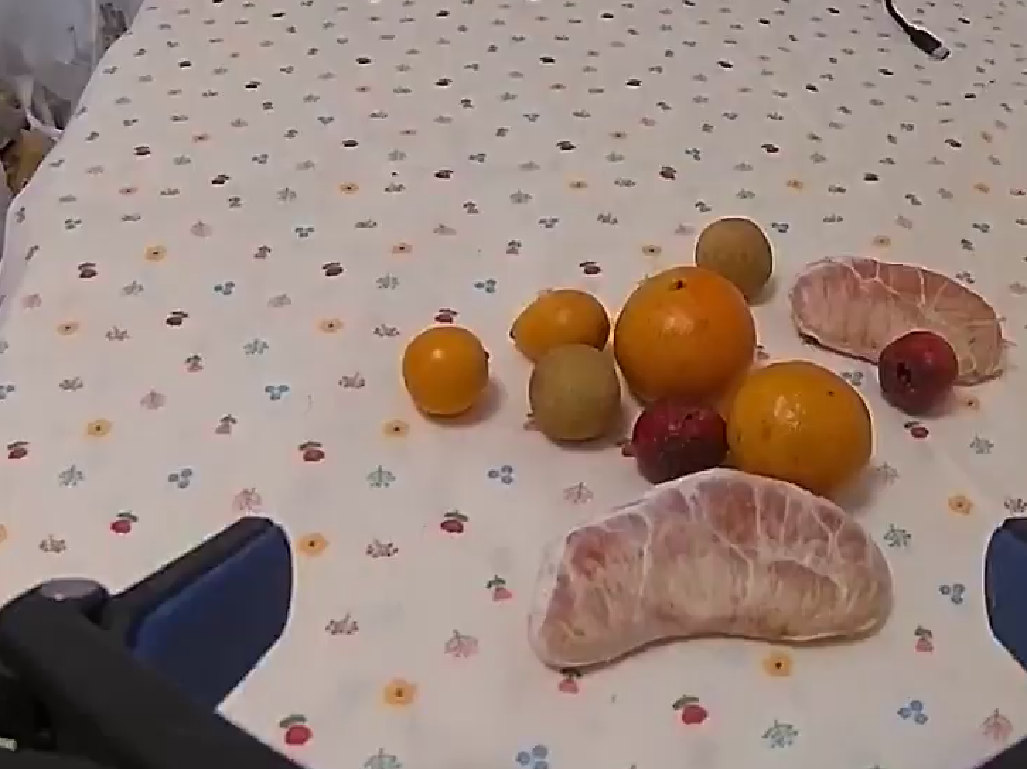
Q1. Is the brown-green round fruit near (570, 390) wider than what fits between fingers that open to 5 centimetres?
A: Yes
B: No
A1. B

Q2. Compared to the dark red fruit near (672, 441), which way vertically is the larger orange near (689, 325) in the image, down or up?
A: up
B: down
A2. A

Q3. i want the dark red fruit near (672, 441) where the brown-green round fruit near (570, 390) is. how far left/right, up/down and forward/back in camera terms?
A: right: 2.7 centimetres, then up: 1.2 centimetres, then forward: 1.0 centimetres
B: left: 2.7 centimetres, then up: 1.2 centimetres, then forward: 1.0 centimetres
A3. B

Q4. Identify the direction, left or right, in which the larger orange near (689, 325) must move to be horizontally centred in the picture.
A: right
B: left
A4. B

